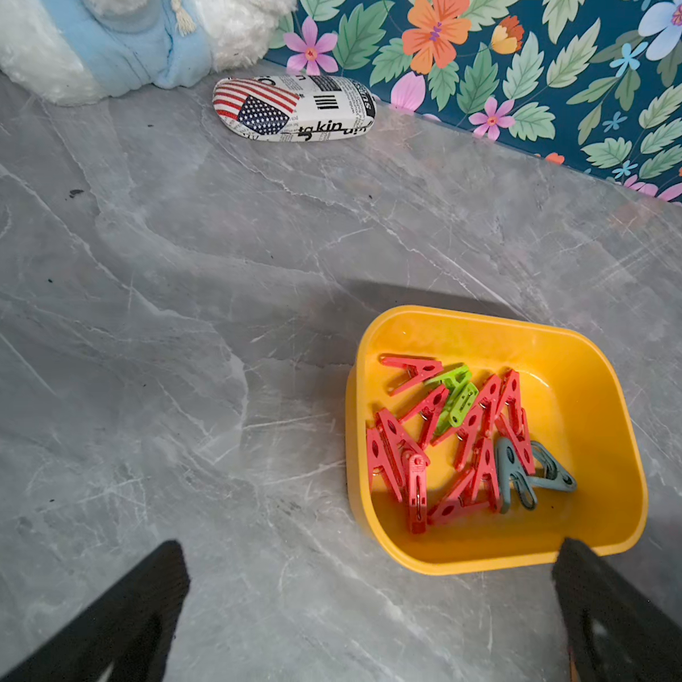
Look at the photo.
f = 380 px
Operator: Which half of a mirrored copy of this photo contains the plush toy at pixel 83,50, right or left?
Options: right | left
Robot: right
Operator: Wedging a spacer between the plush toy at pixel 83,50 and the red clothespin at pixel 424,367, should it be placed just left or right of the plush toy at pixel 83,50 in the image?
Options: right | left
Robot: right
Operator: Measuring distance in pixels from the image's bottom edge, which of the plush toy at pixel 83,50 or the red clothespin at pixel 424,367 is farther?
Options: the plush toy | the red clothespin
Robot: the plush toy
